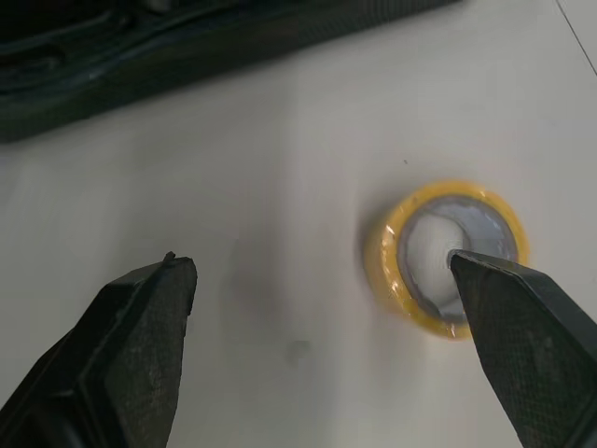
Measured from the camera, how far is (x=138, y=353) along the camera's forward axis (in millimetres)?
62

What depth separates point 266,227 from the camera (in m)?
0.13

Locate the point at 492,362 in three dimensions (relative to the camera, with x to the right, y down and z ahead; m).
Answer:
(0.042, 0.030, 0.079)

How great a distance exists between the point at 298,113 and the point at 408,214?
0.176ft

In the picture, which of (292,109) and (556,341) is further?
(292,109)

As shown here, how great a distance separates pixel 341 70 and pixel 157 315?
0.362 ft

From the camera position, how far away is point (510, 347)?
7.2 cm

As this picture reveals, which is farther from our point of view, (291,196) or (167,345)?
(291,196)

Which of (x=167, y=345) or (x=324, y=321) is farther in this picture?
(x=324, y=321)

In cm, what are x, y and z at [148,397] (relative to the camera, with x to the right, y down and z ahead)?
(-2.7, 3.1, 6.5)

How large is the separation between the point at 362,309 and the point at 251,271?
0.04 m

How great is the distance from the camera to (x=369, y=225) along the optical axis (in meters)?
0.13

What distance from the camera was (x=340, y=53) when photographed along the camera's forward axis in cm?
13.8

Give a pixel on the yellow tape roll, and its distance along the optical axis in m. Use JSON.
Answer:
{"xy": [388, 258], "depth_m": 0.114}

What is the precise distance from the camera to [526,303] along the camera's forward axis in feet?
0.22

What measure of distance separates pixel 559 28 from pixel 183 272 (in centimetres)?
18.8

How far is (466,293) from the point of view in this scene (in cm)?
9.2

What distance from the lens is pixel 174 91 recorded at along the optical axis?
0.405ft
